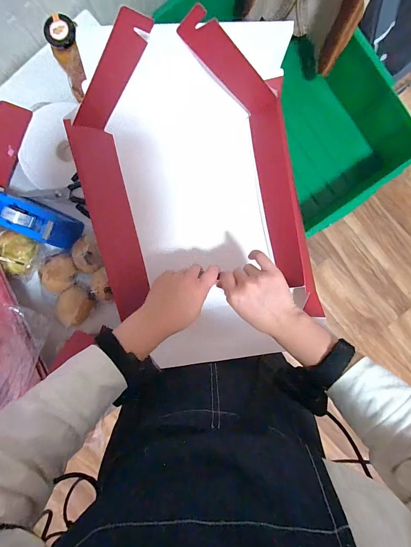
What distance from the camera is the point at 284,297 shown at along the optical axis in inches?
13.68

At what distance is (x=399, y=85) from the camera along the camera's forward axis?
3.525 ft

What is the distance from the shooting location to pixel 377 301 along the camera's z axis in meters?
1.219

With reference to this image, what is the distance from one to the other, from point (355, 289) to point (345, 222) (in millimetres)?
296

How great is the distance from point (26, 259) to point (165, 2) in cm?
59.8

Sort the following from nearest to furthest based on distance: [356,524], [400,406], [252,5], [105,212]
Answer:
1. [356,524]
2. [400,406]
3. [105,212]
4. [252,5]

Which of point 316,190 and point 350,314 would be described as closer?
point 316,190

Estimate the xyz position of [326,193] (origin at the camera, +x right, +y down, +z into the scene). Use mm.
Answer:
(328, -216, 762)

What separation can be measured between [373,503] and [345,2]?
78.9cm

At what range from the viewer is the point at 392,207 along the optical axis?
1187 mm

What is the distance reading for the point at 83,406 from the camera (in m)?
0.284

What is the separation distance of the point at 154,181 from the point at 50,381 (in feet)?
1.110

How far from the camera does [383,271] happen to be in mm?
1208

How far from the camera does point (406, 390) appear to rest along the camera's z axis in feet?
0.981

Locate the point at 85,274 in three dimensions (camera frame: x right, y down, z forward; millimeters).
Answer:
(-209, 2, 486)

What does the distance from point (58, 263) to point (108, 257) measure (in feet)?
0.345

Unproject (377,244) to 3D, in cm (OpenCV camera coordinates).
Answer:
(73.7, -12.4, 120.1)

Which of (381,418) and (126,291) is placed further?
(126,291)

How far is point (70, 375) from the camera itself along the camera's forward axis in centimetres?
29.5

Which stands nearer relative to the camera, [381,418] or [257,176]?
[381,418]

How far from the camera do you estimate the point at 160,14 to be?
0.604m

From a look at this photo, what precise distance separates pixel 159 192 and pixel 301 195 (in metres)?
0.456

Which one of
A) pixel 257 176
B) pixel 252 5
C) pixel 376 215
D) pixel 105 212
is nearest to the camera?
pixel 105 212
